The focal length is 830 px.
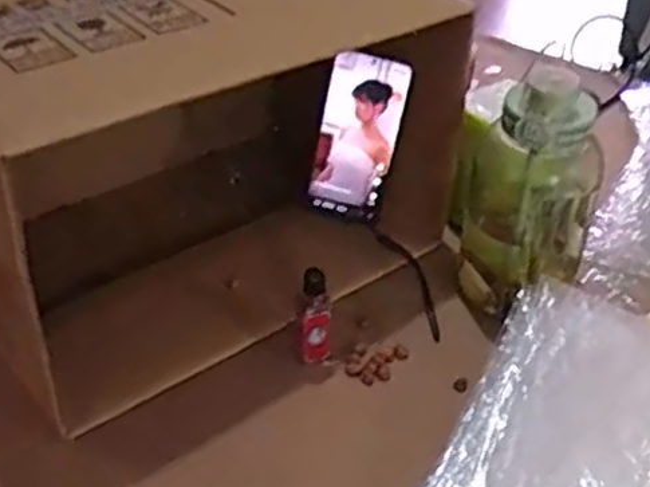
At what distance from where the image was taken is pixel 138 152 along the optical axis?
83.8cm

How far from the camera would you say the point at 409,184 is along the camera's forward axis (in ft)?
2.547

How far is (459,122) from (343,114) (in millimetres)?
109

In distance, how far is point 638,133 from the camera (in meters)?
0.995

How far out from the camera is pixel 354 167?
79.3 centimetres

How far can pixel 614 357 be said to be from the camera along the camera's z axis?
62.3cm

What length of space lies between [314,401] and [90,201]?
1.163 ft

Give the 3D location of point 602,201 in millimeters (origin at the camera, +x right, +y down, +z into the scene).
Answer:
(301, -45, 891)

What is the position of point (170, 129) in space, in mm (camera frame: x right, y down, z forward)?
(-151, -111, 838)

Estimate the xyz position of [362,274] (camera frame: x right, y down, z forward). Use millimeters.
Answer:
(35, 29, 777)

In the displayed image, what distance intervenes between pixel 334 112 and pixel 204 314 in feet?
0.721

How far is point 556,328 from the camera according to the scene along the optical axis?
2.091 ft

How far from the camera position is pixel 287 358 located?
2.276ft

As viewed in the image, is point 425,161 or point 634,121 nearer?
point 425,161

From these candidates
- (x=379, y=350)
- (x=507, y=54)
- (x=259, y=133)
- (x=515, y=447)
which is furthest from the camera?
(x=507, y=54)

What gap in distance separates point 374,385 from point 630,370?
203 mm

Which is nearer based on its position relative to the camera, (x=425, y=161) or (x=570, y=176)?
(x=570, y=176)

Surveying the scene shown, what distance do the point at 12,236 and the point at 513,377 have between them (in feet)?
1.197

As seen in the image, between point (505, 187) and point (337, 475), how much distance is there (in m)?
0.294

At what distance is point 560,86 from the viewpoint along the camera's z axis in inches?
24.71

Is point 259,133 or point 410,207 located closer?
point 410,207

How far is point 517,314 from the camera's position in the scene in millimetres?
644

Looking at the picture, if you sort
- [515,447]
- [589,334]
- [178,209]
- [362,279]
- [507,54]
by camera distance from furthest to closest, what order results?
[507,54] → [178,209] → [362,279] → [589,334] → [515,447]
